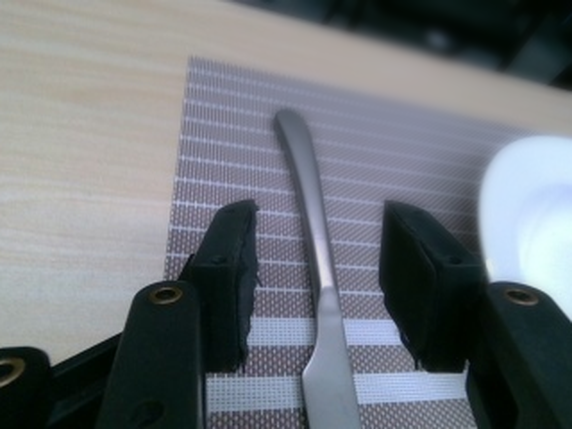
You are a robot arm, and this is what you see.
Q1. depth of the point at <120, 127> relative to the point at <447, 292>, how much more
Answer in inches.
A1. 4.3

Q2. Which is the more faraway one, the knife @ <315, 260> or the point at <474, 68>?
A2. point at <474, 68>

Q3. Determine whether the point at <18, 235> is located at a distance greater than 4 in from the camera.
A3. yes

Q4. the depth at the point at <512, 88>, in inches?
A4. 12.9

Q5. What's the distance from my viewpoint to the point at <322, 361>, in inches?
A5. 6.0

